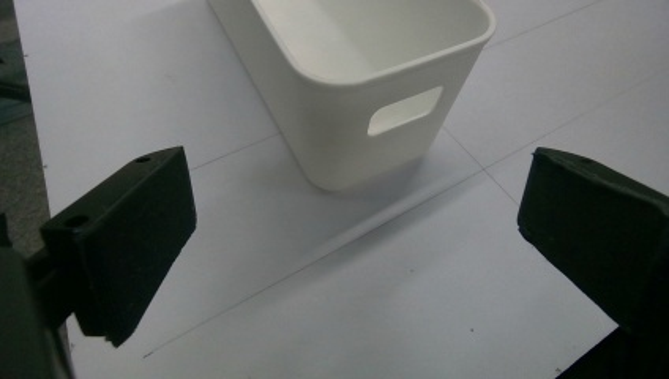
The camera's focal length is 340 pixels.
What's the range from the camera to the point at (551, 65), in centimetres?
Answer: Roughly 27.9 cm
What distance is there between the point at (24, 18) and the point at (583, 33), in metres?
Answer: Roughly 0.494 m
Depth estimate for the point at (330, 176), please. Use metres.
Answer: Roughly 0.190 m
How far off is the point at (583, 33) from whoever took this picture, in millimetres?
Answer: Roughly 301 mm
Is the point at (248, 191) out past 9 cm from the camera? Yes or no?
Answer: Yes
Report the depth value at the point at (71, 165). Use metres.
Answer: Roughly 0.222 m
